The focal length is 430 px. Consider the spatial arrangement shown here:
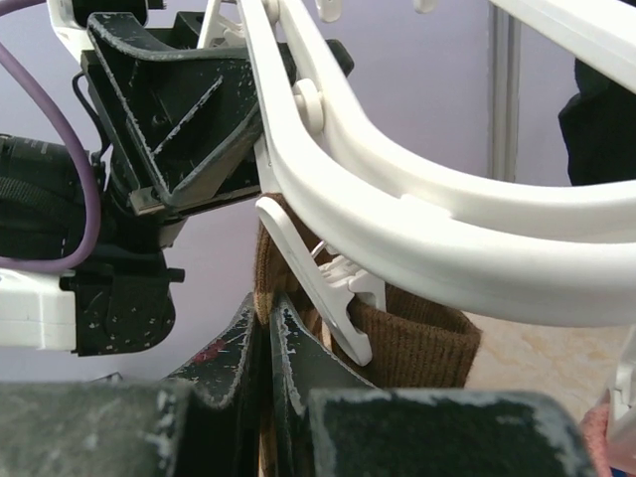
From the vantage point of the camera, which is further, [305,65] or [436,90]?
[436,90]

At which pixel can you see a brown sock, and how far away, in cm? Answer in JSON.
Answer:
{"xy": [420, 343], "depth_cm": 10.6}

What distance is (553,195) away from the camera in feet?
0.227

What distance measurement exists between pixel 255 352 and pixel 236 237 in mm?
567

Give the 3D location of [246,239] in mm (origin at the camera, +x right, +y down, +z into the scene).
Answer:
(-112, 2, 661)

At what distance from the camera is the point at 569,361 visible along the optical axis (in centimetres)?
56.2

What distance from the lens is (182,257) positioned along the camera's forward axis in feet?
2.077

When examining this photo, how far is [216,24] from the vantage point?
17.4 centimetres

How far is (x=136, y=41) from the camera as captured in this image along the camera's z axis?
0.177 m

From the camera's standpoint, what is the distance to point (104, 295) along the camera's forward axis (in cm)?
25.8

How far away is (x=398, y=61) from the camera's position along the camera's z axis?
2.026 ft

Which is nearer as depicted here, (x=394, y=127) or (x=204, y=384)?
(x=204, y=384)

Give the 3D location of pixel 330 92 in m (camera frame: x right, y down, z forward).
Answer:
(0.002, -0.030, 0.090)

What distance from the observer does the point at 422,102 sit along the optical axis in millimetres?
664

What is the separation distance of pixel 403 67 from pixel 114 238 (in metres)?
0.505

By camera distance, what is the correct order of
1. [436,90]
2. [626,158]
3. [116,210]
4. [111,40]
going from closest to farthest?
[111,40], [116,210], [626,158], [436,90]

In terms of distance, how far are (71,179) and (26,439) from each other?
0.242 m

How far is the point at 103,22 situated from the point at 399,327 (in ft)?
0.602
